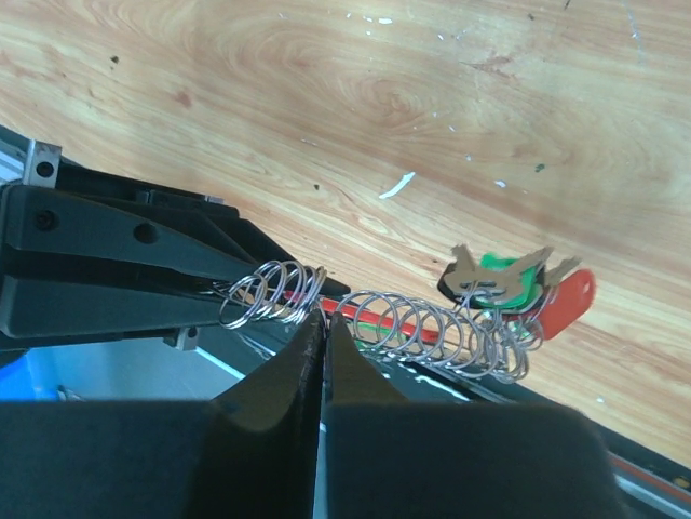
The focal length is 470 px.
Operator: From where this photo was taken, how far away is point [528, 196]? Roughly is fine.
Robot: Around 29 centimeters
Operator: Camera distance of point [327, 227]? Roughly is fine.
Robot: Around 38 centimeters
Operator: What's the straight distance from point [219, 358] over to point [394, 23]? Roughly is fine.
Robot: Around 39 centimeters
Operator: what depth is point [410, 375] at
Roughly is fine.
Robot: Around 40 centimeters
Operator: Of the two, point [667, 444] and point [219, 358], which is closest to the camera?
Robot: Point [667, 444]
